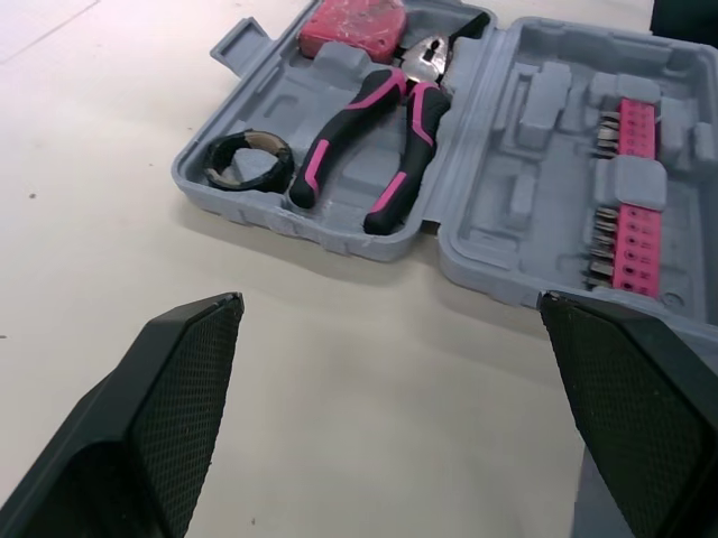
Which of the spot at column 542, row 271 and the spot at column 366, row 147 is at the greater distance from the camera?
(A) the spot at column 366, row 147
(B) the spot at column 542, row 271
(A) the spot at column 366, row 147

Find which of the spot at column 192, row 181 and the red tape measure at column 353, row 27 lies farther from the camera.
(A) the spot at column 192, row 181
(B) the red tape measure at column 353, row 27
(B) the red tape measure at column 353, row 27

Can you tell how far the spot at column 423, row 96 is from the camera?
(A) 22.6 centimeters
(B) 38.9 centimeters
(A) 22.6 centimeters

